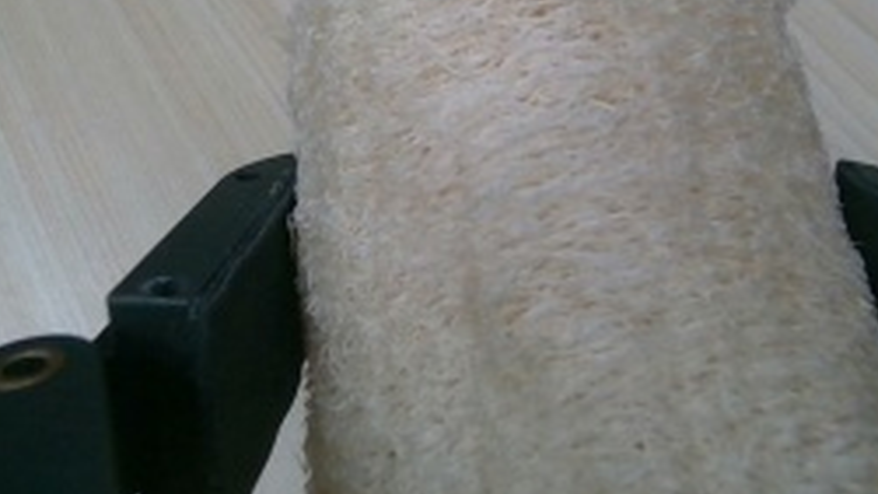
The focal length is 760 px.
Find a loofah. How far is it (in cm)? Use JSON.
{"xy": [603, 376], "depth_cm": 6.3}
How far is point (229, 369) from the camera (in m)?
0.07
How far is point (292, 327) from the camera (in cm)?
8.5
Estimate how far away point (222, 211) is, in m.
0.08
